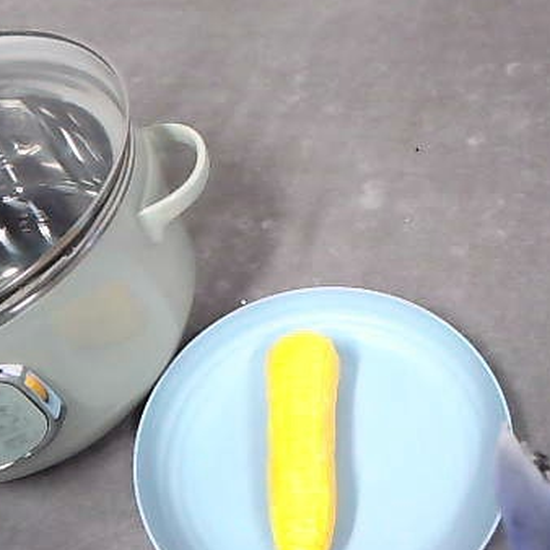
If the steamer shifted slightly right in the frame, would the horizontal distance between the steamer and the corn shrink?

Yes.

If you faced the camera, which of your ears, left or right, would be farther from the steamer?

Left.

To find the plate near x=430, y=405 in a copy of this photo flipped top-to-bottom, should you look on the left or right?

Right.

